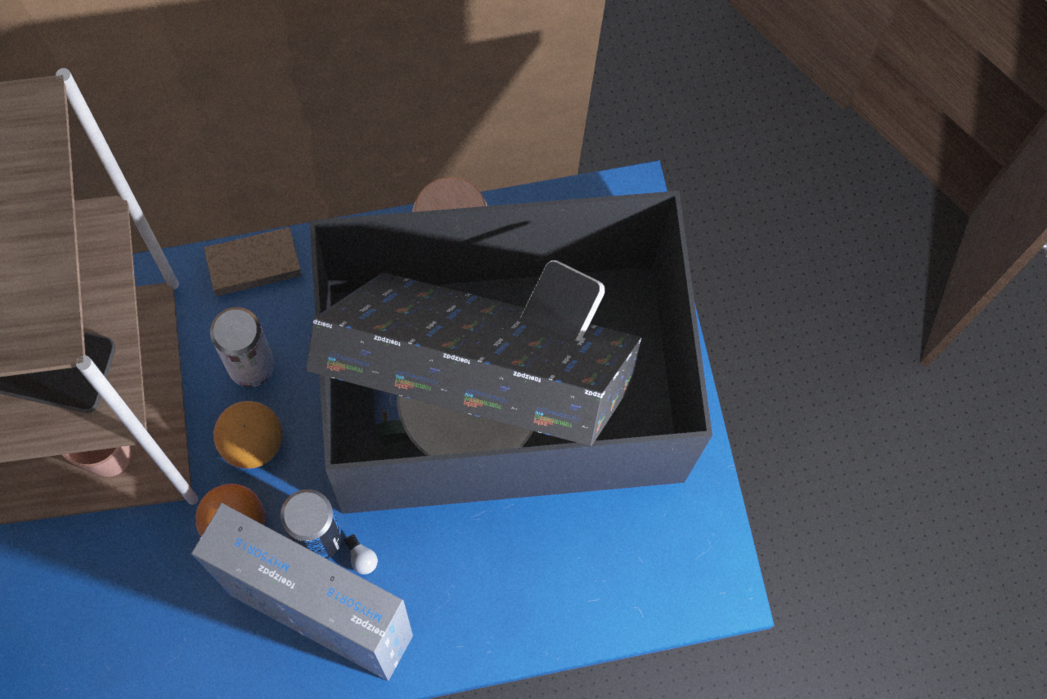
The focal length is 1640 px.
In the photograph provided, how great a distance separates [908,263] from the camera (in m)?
2.801

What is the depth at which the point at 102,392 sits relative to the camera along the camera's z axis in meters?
1.353

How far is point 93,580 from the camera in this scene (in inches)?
69.72

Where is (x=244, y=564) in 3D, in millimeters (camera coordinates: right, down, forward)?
(-257, 198, 1511)

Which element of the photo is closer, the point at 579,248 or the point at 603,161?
the point at 579,248

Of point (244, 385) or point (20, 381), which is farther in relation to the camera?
point (244, 385)

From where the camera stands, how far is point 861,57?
2.707 m

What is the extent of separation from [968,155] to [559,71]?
88.9 centimetres

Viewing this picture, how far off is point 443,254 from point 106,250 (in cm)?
37.2

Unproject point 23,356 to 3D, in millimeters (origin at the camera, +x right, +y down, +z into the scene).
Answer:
(-394, 5, 1291)

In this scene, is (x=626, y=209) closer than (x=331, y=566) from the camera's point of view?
No

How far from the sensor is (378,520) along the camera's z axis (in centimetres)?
180.0

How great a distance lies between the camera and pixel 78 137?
2.221m

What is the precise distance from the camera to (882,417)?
2.721 meters

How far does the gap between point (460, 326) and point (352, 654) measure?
0.350 metres

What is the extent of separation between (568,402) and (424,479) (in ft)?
0.756

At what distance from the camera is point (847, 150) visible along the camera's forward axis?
9.378 feet
